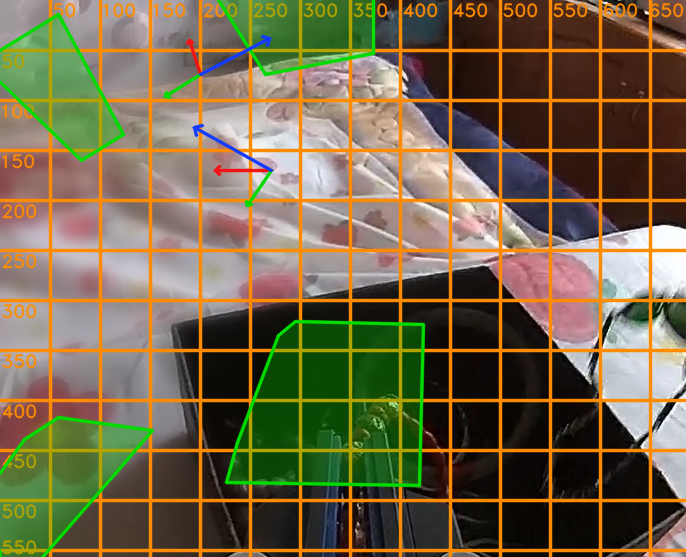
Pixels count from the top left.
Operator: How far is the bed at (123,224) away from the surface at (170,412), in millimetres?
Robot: Approximately 606 mm
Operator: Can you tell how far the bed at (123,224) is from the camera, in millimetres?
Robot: Approximately 776 mm
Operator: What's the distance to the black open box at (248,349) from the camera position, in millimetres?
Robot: Approximately 205 mm
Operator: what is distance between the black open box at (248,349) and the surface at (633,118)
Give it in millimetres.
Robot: Approximately 1420 mm
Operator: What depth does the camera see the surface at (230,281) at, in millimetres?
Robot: Approximately 701 mm
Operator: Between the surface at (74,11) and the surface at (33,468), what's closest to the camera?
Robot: The surface at (33,468)
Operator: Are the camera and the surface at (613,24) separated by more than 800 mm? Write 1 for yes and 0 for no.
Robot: 1
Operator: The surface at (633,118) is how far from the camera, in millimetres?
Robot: Approximately 1324 mm
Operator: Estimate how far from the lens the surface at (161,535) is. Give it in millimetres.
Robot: Approximately 189 mm
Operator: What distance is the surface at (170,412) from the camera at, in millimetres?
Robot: Approximately 232 mm
